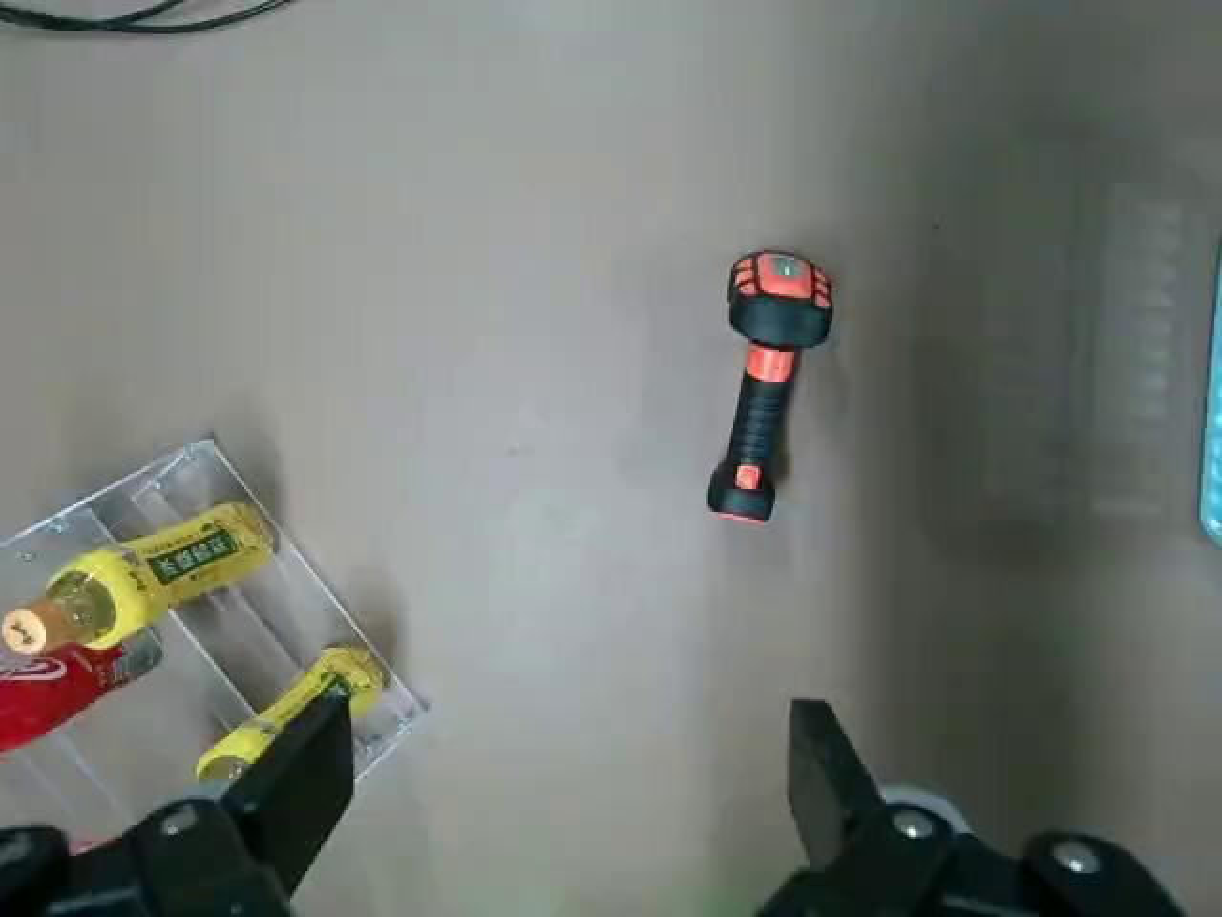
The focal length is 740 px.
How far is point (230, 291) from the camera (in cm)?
62.0
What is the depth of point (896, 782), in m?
0.628
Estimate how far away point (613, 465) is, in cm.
60.8
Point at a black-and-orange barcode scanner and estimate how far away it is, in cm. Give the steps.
Pixel: (778, 291)
Opposite edges: (759, 520), (784, 255)
Size in pixels = √((784 − 759)² + (520 − 255)²) = 266 px
Real size ≈ 18.5 cm
Distance = focal length × real size / size in pixels = 740 × 18.5 / 266 = 51.5 cm
